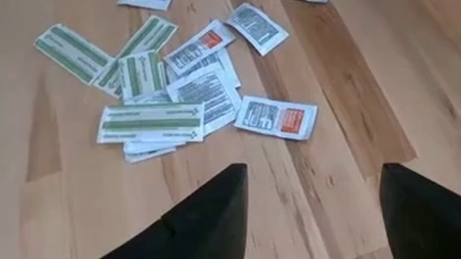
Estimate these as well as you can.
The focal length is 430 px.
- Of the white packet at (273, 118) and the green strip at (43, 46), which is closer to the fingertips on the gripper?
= white packet
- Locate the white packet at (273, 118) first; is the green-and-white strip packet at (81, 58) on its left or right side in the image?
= left
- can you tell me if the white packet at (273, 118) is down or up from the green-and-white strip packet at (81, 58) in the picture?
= down
